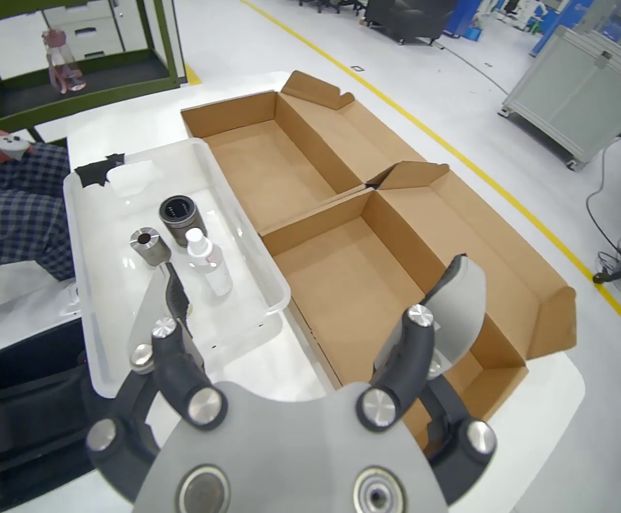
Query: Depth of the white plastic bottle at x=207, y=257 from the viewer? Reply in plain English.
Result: The depth is 24.9 centimetres.
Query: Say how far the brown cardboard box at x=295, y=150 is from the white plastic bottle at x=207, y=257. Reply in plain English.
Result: roughly 35.6 centimetres
